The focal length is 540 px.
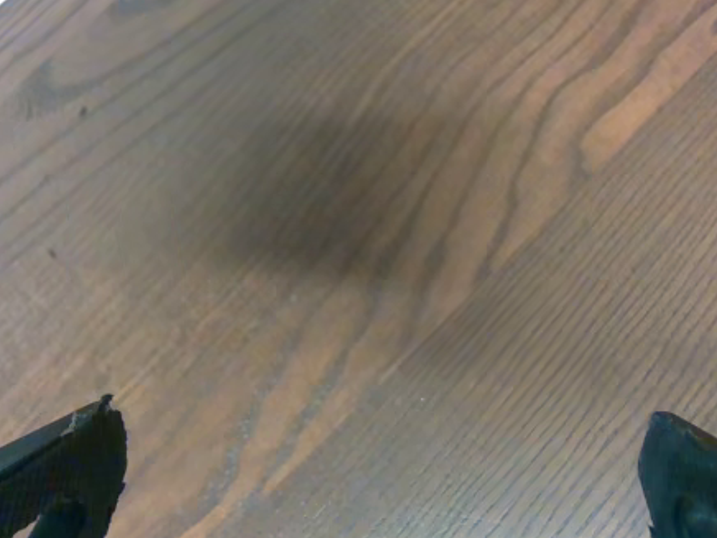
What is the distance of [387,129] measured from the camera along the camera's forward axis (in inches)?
11.14

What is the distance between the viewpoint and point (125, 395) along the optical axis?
274 mm

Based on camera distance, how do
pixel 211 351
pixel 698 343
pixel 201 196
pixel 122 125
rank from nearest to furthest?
pixel 698 343 < pixel 211 351 < pixel 201 196 < pixel 122 125

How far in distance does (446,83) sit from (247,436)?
0.681 ft

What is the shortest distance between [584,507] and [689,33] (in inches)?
9.47

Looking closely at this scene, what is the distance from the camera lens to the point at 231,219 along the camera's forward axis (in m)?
0.286

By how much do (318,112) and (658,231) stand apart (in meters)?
0.183

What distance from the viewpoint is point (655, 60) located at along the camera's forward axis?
0.267 metres

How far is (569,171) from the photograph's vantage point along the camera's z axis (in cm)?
26.0

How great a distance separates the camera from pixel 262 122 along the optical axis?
297 mm

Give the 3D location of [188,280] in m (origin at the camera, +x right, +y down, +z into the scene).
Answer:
(-0.089, 0.006, 0.282)

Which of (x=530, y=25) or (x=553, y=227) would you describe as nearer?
(x=553, y=227)

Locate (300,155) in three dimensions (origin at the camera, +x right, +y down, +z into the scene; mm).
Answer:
(-31, -61, 288)

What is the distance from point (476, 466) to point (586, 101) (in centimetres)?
18.8

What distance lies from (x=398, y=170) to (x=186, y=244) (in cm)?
11.9

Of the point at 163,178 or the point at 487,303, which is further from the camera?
the point at 163,178

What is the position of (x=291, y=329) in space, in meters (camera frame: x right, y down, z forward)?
(-0.033, 0.030, 0.266)

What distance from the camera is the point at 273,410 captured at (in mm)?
259

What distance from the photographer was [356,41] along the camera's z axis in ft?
0.982

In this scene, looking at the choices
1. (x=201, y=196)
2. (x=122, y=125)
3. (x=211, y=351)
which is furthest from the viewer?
(x=122, y=125)

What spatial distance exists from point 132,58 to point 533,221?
254mm

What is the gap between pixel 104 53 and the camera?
32.7 centimetres

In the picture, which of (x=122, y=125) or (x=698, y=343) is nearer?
(x=698, y=343)
